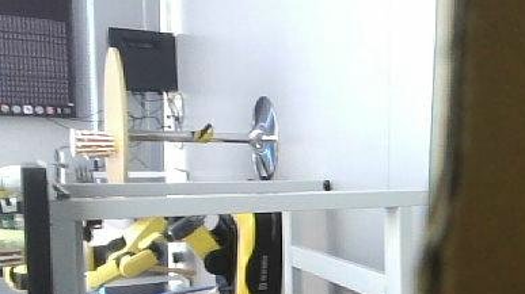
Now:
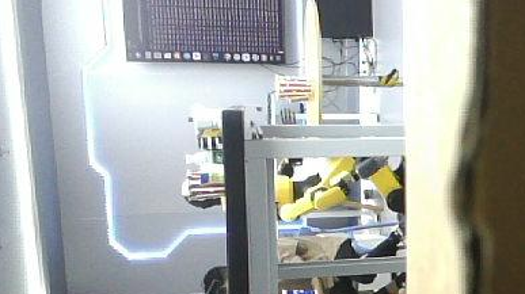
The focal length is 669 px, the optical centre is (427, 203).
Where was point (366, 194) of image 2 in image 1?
[176, 257]
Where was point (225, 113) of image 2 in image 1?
[26, 170]
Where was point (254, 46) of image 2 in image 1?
[38, 98]
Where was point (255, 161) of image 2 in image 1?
[62, 224]
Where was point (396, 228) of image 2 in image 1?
[214, 292]
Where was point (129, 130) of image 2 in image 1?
out of view
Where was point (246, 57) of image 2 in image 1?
[28, 109]
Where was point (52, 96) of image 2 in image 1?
out of view
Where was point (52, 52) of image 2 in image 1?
out of view
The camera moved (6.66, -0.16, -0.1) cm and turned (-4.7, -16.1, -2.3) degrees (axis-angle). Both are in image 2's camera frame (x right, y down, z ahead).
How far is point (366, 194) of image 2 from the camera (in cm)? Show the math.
Match in image 1: (176, 257)
Lens distortion: small
With the camera's turn undone = (176, 257) rotated by (4.7, 16.1, 2.3) degrees = (374, 194)
Shift in x = 374 - 366 = 8 px, too small to triangulate
Estimated depth ≈ 371.7 cm
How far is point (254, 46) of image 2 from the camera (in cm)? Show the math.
Match in image 1: (38, 98)
Lens distortion: small
With the camera's turn undone = (38, 98) rotated by (4.7, 16.1, 2.3) degrees = (260, 45)
Shift in x = 260 - 254 = 6 px, too small to triangulate
Estimated depth ≈ 499.8 cm
